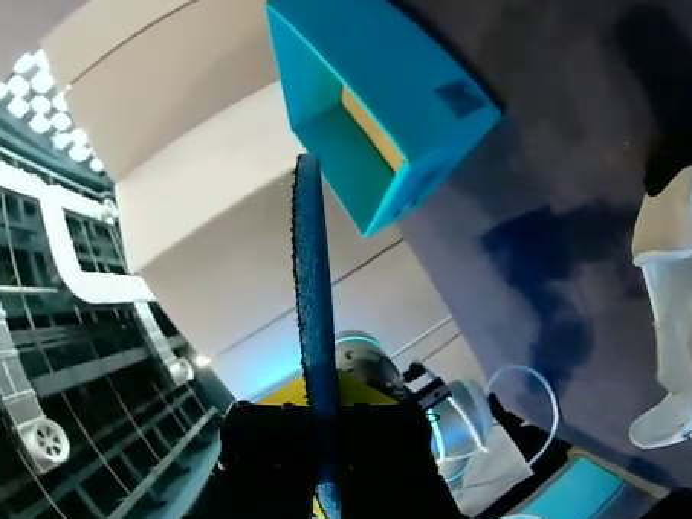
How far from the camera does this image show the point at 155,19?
1.319 m

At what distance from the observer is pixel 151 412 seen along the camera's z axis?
5496mm

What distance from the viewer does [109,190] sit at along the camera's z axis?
5.216 meters

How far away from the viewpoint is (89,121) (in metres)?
1.428

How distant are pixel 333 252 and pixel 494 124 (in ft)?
5.036

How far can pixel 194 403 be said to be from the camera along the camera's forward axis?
267.06 inches

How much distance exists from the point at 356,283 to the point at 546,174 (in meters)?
1.656

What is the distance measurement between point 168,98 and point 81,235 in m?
4.848

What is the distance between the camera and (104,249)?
5.155 meters

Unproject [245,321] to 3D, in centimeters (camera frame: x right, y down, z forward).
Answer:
(-58.6, 36.5, 179.7)

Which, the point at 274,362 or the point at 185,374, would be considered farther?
the point at 185,374

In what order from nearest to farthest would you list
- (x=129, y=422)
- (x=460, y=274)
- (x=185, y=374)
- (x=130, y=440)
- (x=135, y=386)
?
(x=460, y=274)
(x=130, y=440)
(x=129, y=422)
(x=135, y=386)
(x=185, y=374)

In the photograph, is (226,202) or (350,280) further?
(350,280)

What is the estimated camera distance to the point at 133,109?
5.064ft

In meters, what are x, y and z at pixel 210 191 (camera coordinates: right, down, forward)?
(-0.720, -0.362, 1.578)

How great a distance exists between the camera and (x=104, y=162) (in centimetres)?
159.1

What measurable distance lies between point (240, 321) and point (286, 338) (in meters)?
0.295

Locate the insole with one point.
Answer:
[310, 304]
